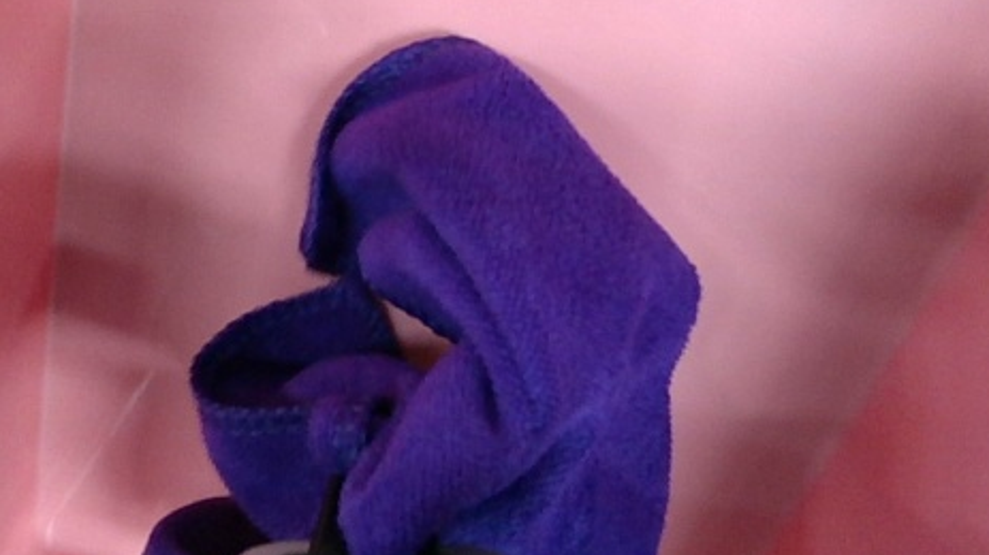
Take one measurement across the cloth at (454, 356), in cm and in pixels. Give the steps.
Real span ~ 10.0 cm
Opposite edges: (223, 480), (672, 241)
Span in the image = sqrt((672 - 223)**2 + (480 - 241)**2) = 509 px
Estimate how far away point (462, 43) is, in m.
0.169
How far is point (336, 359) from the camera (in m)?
0.185
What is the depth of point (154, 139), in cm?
19.3
